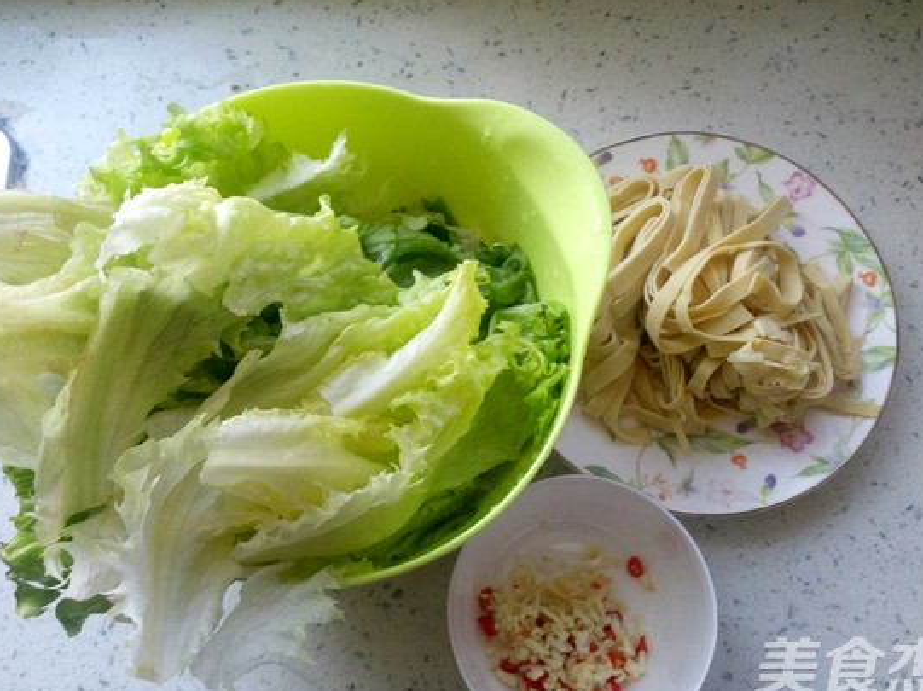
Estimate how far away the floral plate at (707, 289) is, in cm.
41.8
